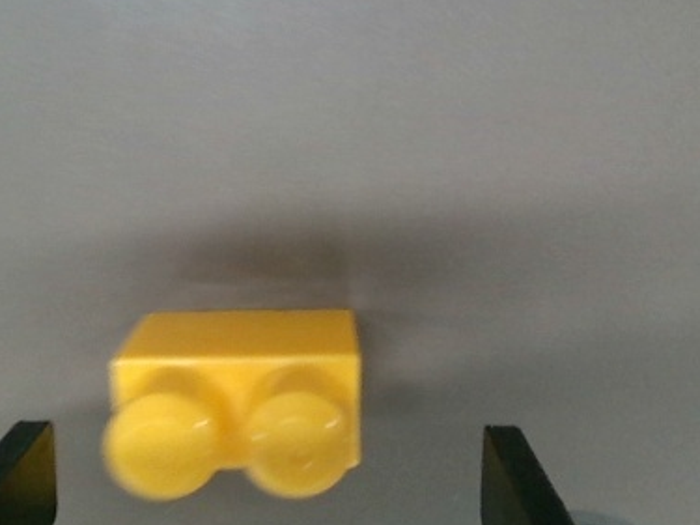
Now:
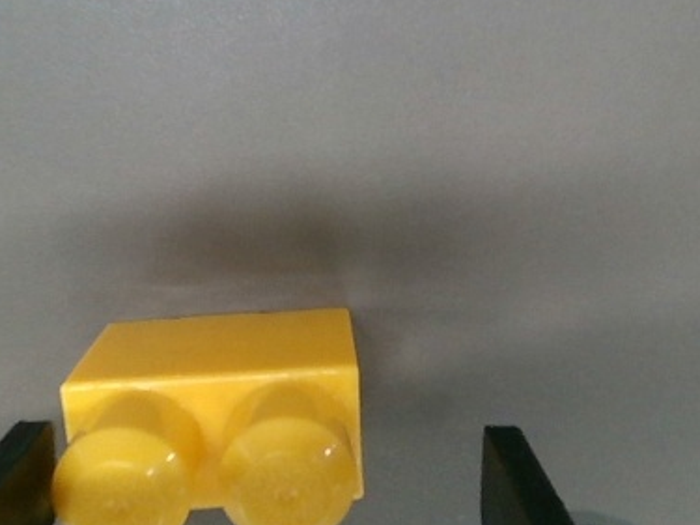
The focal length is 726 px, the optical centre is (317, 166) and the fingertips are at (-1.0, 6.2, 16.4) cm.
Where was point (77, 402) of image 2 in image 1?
[124, 374]
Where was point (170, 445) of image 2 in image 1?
[203, 410]
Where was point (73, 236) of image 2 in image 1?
[122, 243]
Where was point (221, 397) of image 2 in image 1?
[244, 375]
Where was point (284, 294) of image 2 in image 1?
[299, 295]
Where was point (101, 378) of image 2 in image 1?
[145, 356]
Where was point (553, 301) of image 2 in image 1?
[540, 311]
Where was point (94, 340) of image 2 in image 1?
[138, 326]
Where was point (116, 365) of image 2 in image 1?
[157, 346]
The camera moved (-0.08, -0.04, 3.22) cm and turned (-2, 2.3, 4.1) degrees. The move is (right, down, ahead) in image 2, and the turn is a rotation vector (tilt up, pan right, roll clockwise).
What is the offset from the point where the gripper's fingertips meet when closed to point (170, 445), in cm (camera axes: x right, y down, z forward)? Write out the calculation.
Match in image 1: (203, 410)
Lens distortion: small
Without the rotation = (203, 410) rotated by (2, -2.3, -4.1) degrees = (191, 392)
Shift in y = 392 - 445 = -53 px
Pixels from centre = 392 - 166 = 226 px
Depth = (focal length * move down - pixels from centre * move ahead) / shift = (726 * (-0.04) - 226 * 3.22) / (-53) = (-29.04 - 727.72) / (-53) = -756.76 / (-53) = 14.3 cm
Right of the camera = (x - centre x) * depth / focal length = (170 - 317) * 14.3 / 726 = -2.9 cm
Down from the camera = (y - centre y) * depth / focal length = (445 - 166) * 14.3 / 726 = 5.5 cm
Offset = (right, down, depth) - fingertips = (-2.9, 5.5, 14.3) - (-1.0, 6.2, 16.4) = (-1.9, -0.7, -2.1) cm
Between the fingers? yes
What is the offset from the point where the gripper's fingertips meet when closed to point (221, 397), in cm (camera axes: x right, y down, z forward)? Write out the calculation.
Match in image 1: (244, 375)
Lens distortion: small
Without the rotation = (244, 375) rotated by (2, -2.3, -4.1) degrees = (229, 354)
Shift in y = 354 - 397 = -43 px
Pixels from centre = 354 - 166 = 188 px
Depth = (focal length * move down - pixels from centre * move ahead) / shift = (726 * (-0.04) - 188 * 3.22) / (-43) = (-29.04 - 605.36) / (-43) = -634.4 / (-43) = 14.8 cm
Right of the camera = (x - centre x) * depth / focal length = (221 - 317) * 14.8 / 726 = -2.0 cm
Down from the camera = (y - centre y) * depth / focal length = (397 - 166) * 14.8 / 726 = 4.7 cm
Offset = (right, down, depth) - fingertips = (-2.0, 4.7, 14.8) - (-1.0, 6.2, 16.4) = (-1.0, -1.5, -1.6) cm
Between the fingers? maybe
